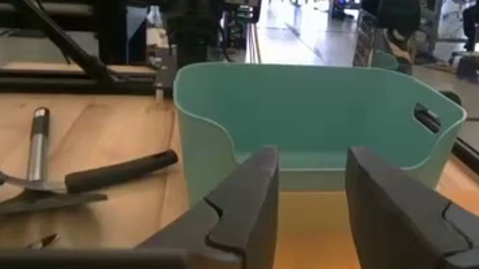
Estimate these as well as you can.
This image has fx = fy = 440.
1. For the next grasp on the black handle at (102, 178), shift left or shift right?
Hmm, left.
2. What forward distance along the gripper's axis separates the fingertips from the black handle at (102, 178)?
Something like 11.7 inches.
